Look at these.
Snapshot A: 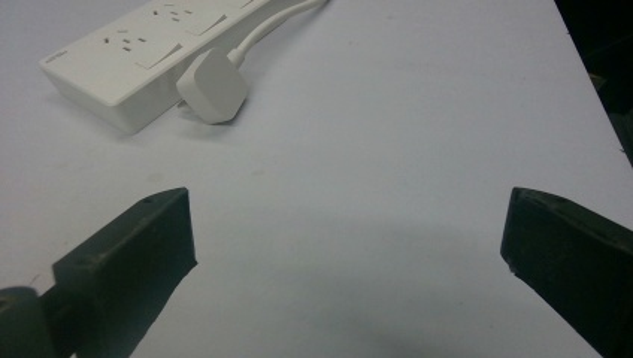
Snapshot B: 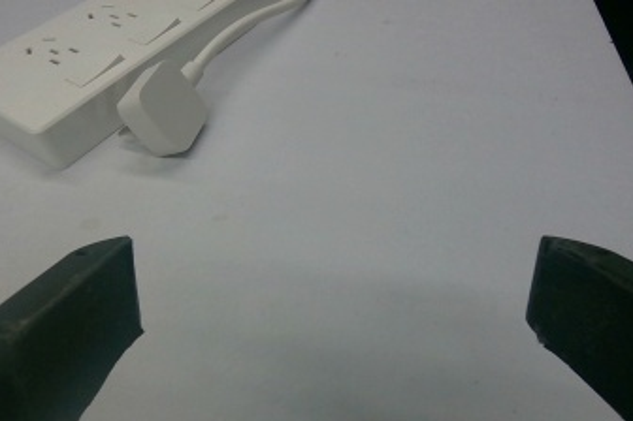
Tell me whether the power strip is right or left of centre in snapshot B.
left
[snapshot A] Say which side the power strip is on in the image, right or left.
left
